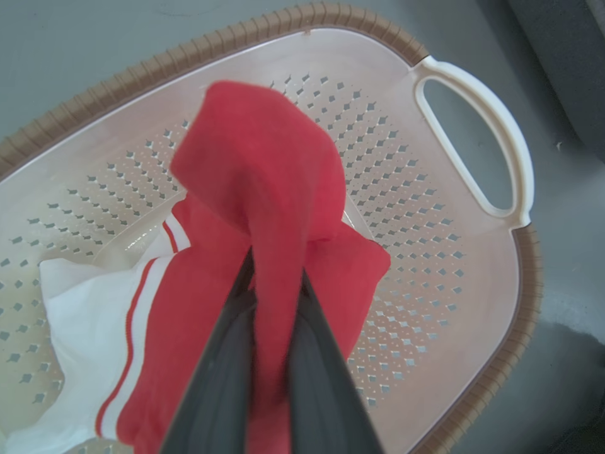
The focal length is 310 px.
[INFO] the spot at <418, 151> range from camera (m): 0.240
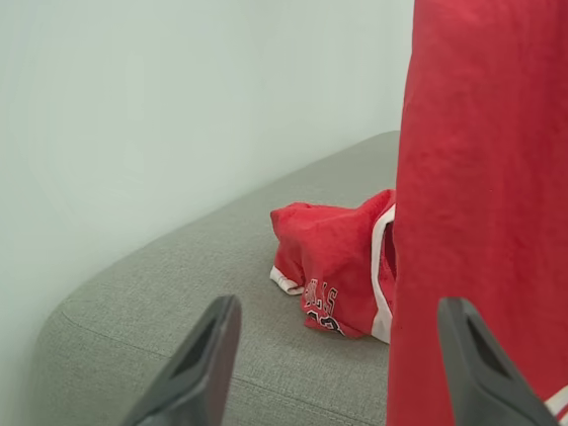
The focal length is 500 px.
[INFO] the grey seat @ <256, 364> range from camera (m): 0.412
